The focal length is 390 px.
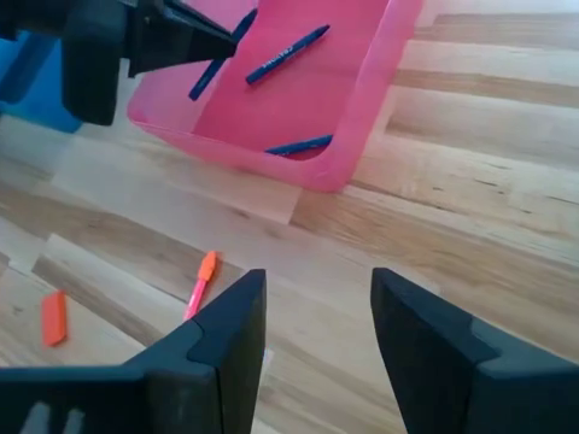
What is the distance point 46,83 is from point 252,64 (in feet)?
0.738

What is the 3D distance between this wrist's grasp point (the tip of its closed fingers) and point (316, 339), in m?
0.170

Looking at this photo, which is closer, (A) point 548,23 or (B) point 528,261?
(B) point 528,261

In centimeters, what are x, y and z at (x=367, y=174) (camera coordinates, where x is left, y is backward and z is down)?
(-5.8, -29.6, -3.2)

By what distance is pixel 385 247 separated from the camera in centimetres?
27.1

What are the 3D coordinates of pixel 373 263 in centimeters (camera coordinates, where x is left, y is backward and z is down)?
(-5.8, -27.1, 3.2)

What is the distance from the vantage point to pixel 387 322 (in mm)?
92

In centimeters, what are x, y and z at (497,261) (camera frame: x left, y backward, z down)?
(-12.9, -24.3, 2.7)

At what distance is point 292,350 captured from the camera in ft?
0.887

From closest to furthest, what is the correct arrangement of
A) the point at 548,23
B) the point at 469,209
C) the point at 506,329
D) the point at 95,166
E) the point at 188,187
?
the point at 506,329 < the point at 469,209 < the point at 548,23 < the point at 188,187 < the point at 95,166

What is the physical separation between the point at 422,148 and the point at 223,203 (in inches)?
6.50

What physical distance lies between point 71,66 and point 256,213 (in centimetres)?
16.4

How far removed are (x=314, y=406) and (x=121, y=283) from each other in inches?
7.89

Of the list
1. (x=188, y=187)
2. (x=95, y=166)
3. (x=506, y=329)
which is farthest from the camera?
(x=95, y=166)

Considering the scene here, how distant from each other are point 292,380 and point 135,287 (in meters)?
0.162

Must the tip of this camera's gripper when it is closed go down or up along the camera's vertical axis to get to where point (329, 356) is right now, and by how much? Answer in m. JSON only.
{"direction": "down", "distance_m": 0.073}

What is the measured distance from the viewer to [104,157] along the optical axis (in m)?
0.414

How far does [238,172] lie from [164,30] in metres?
0.131

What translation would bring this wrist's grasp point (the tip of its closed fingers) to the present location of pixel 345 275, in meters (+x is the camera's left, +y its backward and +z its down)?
(-0.029, -0.166, 0.022)

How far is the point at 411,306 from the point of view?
3.18 inches

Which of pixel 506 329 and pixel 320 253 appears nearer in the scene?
pixel 506 329

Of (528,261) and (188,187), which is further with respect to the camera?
(188,187)

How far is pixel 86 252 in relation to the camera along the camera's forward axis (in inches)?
14.75

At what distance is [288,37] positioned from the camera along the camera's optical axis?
0.374 m

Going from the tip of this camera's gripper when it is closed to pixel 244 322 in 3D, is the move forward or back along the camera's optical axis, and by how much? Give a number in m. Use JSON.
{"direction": "back", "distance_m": 0.036}

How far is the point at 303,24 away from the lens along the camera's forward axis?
1.223 feet

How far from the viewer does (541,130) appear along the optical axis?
0.852ft
